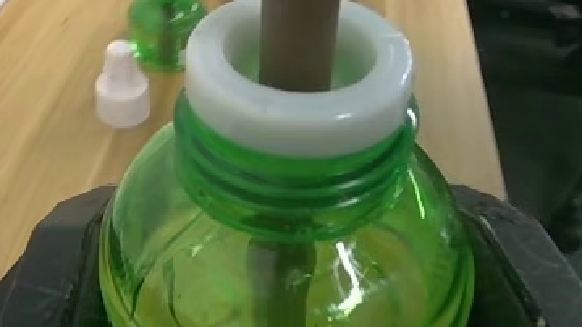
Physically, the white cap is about 42 mm in length.
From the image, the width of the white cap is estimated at 25 mm.
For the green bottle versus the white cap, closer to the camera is the green bottle.
